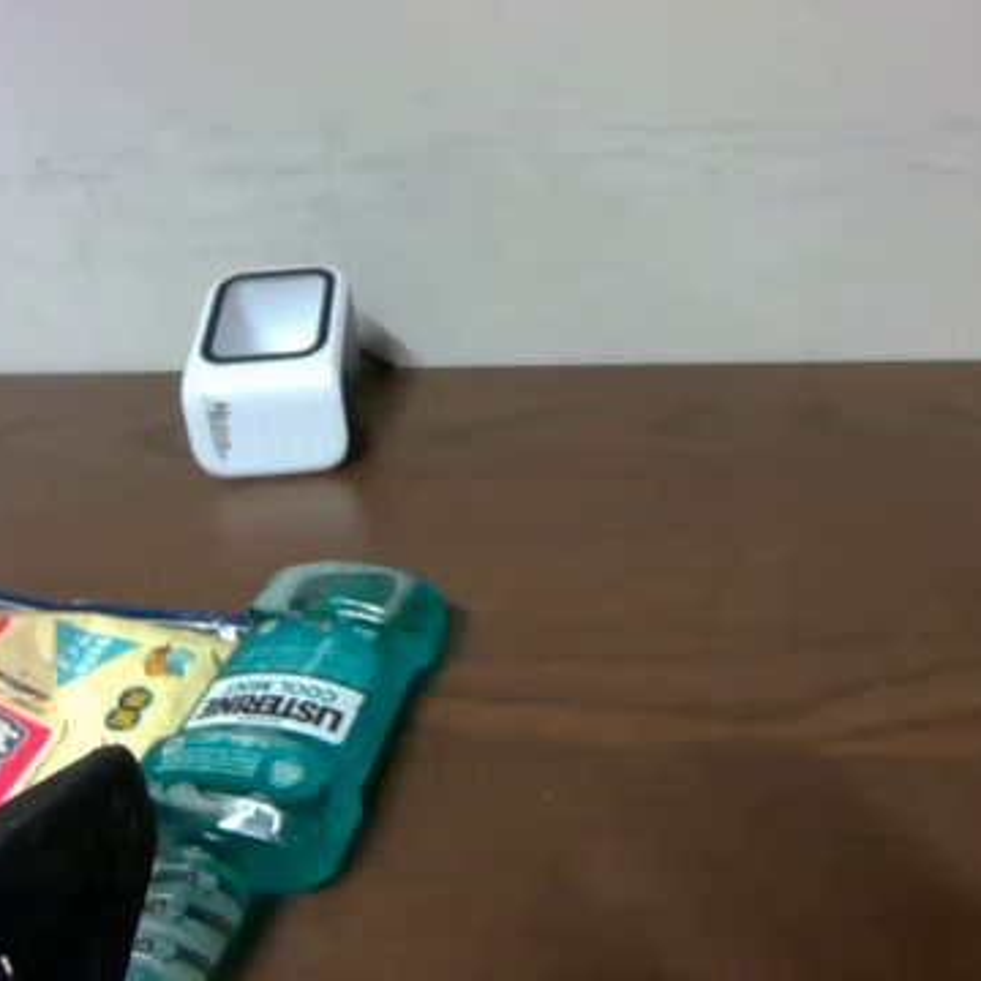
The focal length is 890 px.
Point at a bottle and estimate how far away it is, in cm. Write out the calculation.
Pixel: (262, 772)
Opposite edges: (178, 731), (360, 817)
Size in the image = sqrt((360 - 178)**2 + (817 - 731)**2) = 201 px
Real size ~ 6.3 cm
Depth = focal length * real size / size in the image = 890 * 6.3 / 201 = 27.9 cm
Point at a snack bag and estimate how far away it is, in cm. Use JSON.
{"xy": [20, 690], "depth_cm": 30.0}
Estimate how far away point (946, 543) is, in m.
0.42
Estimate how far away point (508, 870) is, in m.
0.28
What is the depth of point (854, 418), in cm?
53.0
